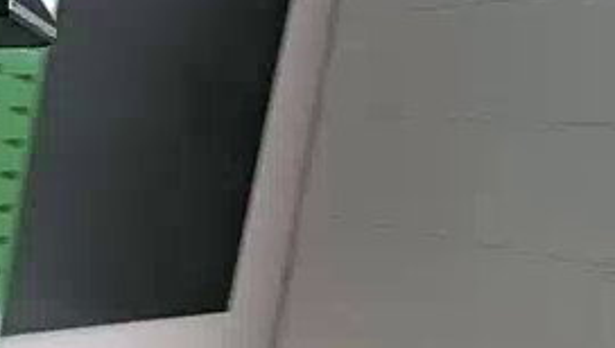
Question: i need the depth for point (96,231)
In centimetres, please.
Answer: 92

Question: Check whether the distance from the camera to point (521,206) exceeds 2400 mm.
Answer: no

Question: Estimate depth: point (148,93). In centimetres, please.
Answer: 98

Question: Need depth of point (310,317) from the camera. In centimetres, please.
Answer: 142

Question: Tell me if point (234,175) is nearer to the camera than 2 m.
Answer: yes

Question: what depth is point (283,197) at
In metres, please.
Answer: 1.43

